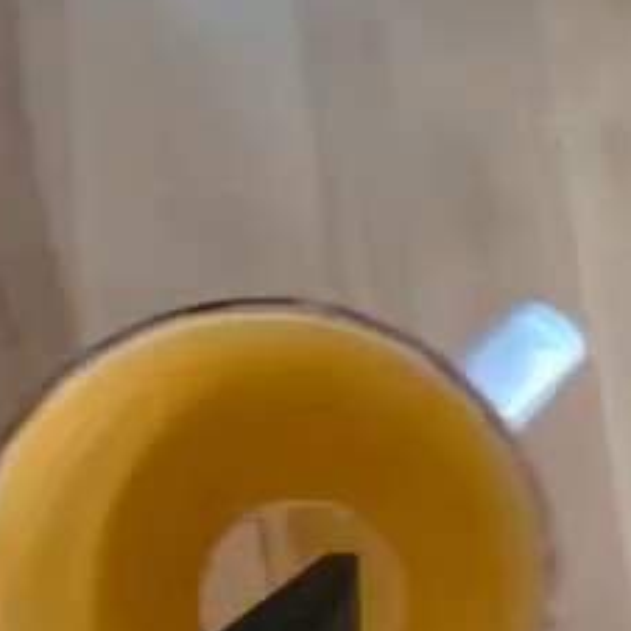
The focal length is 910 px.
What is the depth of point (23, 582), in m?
0.132
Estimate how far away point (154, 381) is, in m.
0.137
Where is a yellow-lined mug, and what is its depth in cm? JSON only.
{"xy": [263, 436], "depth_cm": 15.3}
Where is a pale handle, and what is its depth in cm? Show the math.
Position in the image: (523, 358)
Opposite edges: (494, 326), (557, 389)
Span in the image = sqrt((557 - 494)**2 + (389 - 326)**2) = 89 px
True span ~ 1.6 cm
Depth = focal length * true span / span in the image = 910 * 1.6 / 89 = 16.4 cm
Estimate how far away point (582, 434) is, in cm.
24.4
